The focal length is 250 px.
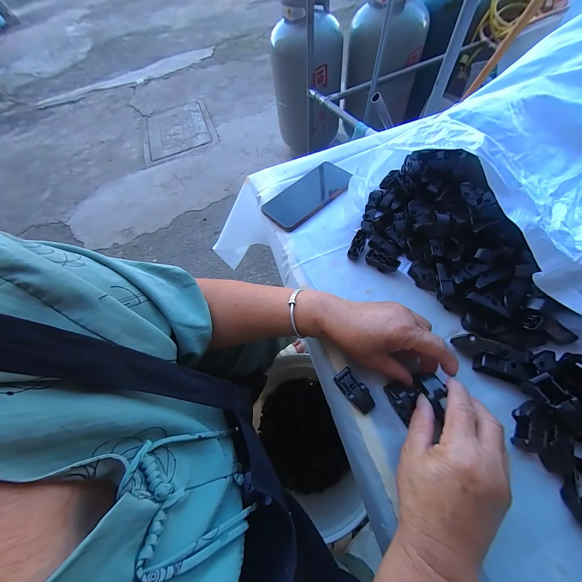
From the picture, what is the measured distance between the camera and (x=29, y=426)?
142mm

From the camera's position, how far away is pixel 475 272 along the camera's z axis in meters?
0.301

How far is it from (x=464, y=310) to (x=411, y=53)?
120.8 cm

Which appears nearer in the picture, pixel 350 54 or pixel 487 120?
pixel 487 120

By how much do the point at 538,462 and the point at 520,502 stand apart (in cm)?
4.2

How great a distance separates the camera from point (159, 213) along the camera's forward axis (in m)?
1.291

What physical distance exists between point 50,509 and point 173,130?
2030 millimetres

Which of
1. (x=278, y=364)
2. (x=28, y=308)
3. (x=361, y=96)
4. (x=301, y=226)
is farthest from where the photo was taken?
(x=361, y=96)

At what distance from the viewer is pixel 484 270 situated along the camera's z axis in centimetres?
29.9

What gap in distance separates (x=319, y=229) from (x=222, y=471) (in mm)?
342

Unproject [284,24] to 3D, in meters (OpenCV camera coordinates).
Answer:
(-0.026, -1.034, 0.957)

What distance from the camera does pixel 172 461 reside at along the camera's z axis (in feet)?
0.716

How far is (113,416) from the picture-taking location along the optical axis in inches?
7.08

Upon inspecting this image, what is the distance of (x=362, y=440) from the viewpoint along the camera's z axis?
0.263m

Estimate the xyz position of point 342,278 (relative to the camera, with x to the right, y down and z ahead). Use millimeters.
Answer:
(74, -18, 358)

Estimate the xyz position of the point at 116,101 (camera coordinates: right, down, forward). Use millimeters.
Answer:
(-1388, -1509, 1971)

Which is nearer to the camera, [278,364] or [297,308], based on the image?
[297,308]

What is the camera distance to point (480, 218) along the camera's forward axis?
1.062ft

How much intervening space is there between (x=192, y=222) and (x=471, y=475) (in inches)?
52.35

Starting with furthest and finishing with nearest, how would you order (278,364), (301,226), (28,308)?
1. (278,364)
2. (301,226)
3. (28,308)

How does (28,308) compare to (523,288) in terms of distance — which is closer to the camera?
(28,308)

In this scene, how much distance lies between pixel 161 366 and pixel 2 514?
11.0cm

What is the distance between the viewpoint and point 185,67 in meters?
2.072
